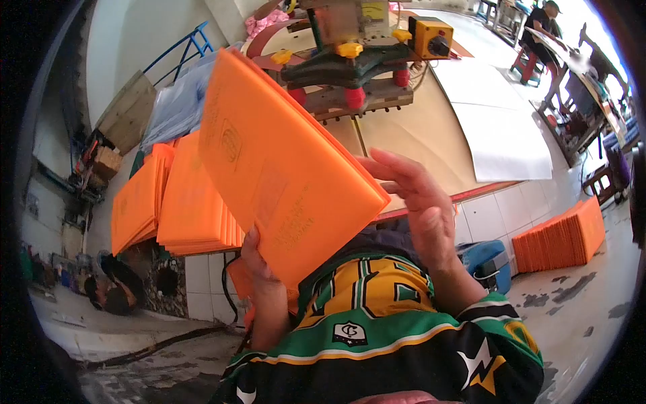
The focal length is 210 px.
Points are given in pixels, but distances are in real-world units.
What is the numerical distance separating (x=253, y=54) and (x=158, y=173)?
50.7cm

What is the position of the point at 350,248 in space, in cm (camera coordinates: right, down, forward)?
(5.0, 13.2, 51.6)

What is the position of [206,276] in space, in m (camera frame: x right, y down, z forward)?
(-0.962, 0.617, 1.302)

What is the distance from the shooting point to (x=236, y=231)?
40.9cm

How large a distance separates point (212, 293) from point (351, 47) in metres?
1.648

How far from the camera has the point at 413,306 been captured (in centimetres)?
28.3

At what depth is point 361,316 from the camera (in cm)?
28.4

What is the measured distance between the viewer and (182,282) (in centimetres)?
131.2

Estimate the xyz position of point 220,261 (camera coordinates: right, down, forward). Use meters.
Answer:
(-0.801, 0.470, 1.293)

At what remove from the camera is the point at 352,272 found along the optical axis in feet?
1.276

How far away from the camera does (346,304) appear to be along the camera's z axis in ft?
1.062

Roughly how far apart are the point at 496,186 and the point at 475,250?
34.9 cm

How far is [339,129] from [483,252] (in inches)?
25.95

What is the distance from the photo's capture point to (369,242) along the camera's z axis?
50.4 centimetres

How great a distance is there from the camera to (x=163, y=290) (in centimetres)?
127.0

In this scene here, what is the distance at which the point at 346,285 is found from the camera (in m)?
0.359
